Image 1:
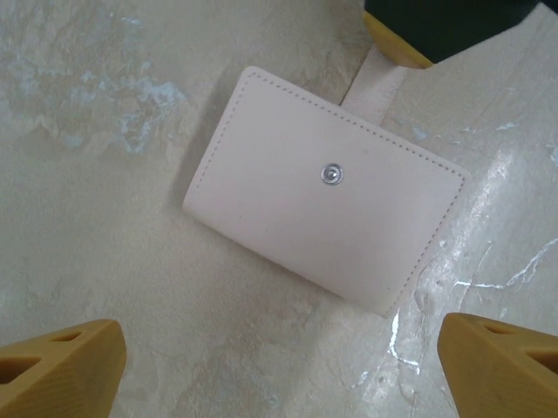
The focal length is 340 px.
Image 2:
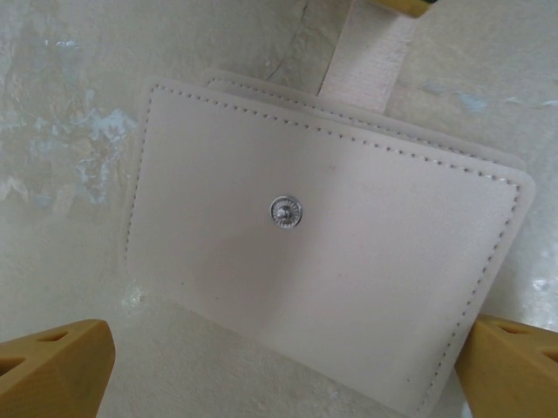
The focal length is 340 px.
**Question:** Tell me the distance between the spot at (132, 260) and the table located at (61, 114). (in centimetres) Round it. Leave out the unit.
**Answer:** 8

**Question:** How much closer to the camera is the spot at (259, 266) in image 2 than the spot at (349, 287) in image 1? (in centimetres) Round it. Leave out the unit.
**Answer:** 5

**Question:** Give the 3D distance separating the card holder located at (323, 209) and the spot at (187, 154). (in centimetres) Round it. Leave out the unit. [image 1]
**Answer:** 8

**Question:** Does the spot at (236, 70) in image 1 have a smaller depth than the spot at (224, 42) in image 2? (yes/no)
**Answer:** No.

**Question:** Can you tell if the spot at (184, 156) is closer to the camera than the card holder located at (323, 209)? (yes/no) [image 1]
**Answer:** No.

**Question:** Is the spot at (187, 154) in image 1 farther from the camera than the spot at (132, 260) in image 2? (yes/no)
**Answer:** Yes.

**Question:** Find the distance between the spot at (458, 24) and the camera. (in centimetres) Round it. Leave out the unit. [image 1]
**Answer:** 12

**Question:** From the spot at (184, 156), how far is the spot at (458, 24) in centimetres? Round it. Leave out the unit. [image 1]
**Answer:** 13

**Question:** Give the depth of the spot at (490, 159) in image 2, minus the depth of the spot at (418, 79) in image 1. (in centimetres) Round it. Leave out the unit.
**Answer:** -7

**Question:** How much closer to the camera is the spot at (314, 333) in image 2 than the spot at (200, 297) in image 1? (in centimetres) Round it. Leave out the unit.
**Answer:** 7

